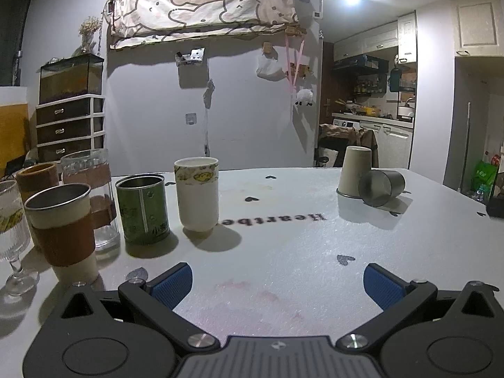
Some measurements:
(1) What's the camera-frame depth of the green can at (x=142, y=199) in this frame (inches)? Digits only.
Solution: 11.8
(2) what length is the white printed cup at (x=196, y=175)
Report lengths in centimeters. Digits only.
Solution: 10.6
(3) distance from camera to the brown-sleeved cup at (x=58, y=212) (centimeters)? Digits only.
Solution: 17.5
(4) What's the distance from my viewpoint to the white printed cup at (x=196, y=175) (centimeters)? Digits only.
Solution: 32.4
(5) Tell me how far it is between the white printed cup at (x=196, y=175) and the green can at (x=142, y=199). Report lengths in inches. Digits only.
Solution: 3.1
